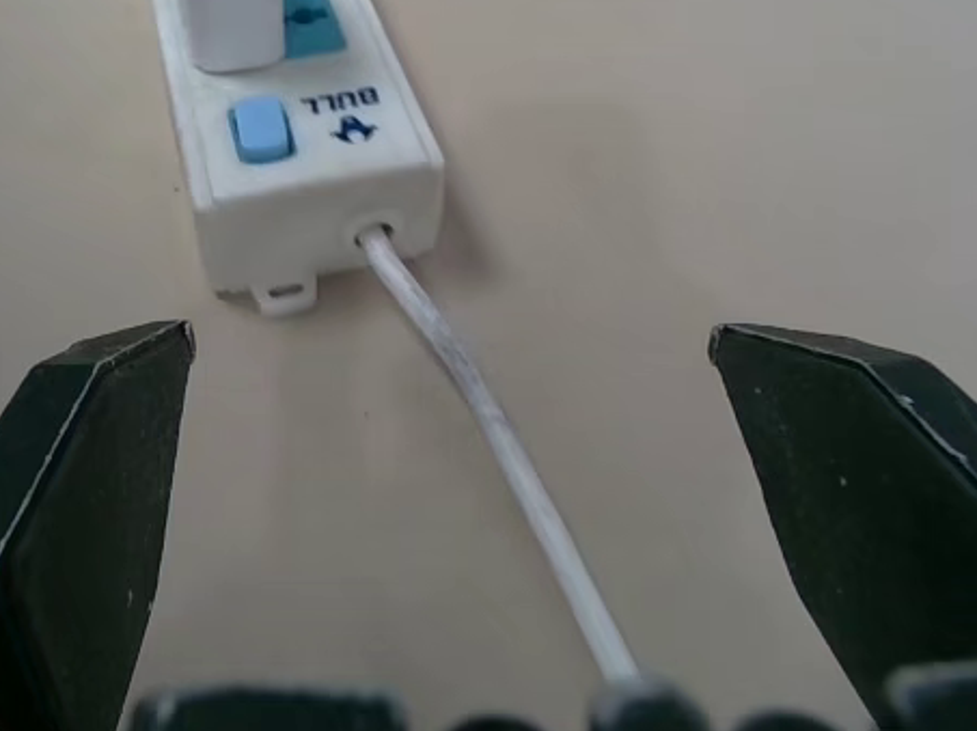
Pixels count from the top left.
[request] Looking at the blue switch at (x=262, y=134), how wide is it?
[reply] 1.2 centimeters.
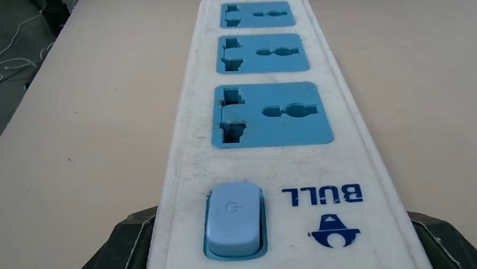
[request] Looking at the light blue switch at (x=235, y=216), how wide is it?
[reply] 1.1 centimeters.
